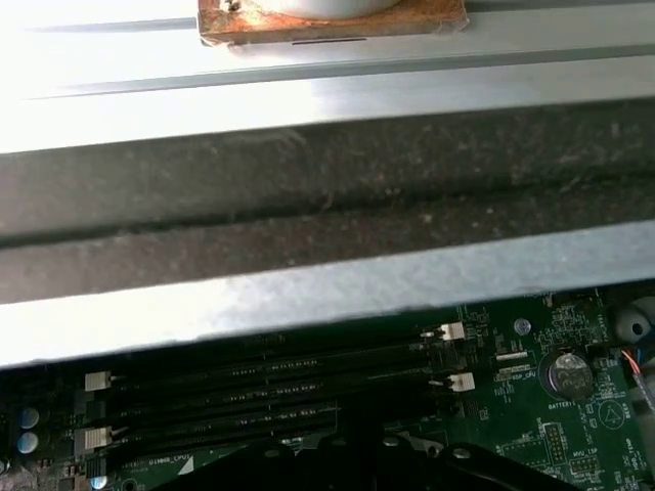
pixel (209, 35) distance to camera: 8.9 inches
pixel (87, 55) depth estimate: 8.9 inches
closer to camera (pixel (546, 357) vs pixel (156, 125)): Pixel (546, 357)
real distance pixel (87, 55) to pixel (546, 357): 11.4 inches
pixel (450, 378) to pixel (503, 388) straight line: 1.3 inches
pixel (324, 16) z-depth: 9.1 inches
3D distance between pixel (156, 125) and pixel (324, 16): 4.5 inches
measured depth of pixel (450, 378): 6.5 inches
